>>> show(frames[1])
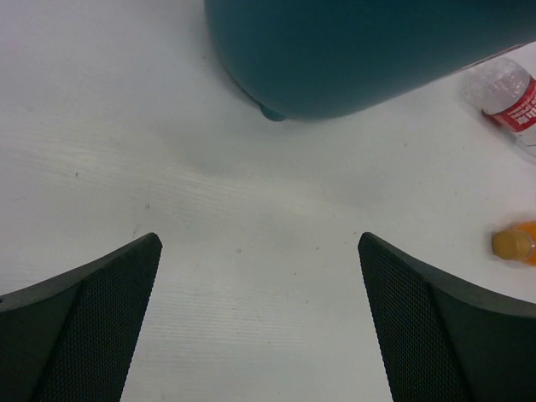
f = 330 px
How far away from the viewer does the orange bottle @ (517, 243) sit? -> about 42.1 centimeters
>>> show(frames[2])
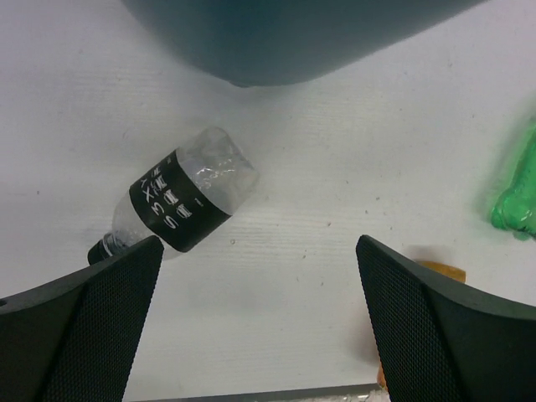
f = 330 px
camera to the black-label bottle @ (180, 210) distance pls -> about 21.1 centimeters
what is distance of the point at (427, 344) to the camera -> about 8.2 centimeters
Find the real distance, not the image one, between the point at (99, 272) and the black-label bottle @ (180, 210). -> about 11.2 centimeters
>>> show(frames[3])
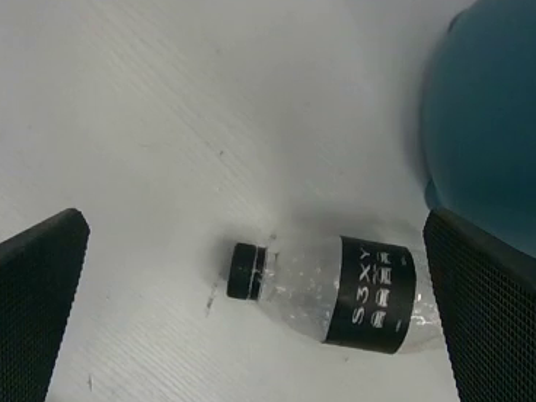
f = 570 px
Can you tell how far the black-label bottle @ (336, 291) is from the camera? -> about 31.6 centimeters
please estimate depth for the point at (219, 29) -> about 34.8 centimeters
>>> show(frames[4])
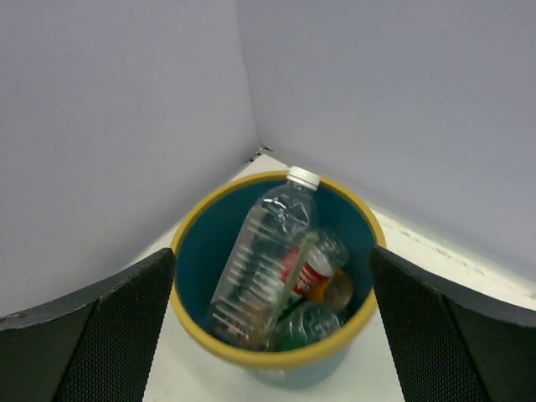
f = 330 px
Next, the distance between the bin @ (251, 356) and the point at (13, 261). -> about 51.5 centimeters
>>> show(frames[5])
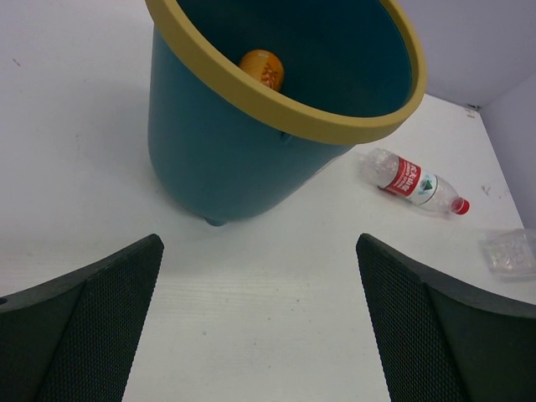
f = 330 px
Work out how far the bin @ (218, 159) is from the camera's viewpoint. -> about 28.7 centimeters
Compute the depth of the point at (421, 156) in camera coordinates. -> about 70.5 centimeters
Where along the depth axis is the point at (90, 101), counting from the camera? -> about 45.1 centimeters
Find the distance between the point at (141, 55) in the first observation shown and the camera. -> about 30.4 centimeters
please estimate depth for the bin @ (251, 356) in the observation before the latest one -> about 30.2 centimeters
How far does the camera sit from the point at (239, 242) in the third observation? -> about 35.6 centimeters
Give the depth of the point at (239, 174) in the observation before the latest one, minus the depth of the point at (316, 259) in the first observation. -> 51.8 centimeters
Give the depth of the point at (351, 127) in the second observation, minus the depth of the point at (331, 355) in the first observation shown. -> -6.5 centimeters
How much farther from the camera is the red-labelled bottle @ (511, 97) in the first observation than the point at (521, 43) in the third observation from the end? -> 11.4 centimeters
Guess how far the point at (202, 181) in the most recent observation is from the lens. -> about 33.2 centimeters
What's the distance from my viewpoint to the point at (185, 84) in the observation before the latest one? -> about 66.7 centimeters
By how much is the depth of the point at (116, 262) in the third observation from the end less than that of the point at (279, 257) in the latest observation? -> 12.9 centimeters
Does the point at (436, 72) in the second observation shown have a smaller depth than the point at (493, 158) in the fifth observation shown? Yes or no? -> yes
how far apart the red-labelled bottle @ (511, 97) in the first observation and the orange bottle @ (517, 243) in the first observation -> about 18.7 centimeters
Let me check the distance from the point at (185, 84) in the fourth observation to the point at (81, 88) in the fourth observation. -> about 20.2 centimeters
